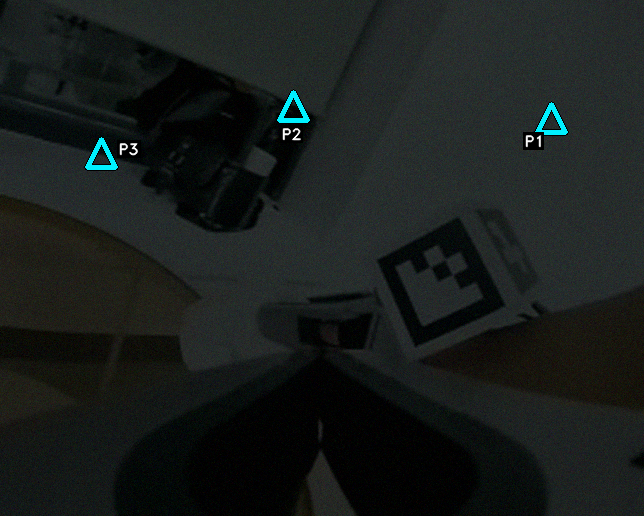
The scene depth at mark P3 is 0.73 m.
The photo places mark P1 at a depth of 1.19 m.
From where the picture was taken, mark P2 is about 0.83 m away.
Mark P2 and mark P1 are 1.07 m apart.
